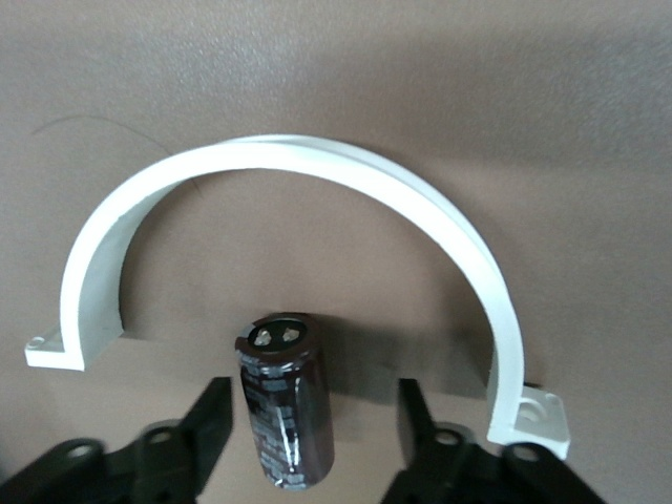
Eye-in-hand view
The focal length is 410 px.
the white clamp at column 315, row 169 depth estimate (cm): 10.7
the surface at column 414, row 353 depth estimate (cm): 15.4
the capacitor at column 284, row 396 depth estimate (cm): 13.5
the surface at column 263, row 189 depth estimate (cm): 13.8
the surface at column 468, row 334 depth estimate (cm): 14.7
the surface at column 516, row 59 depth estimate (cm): 11.1
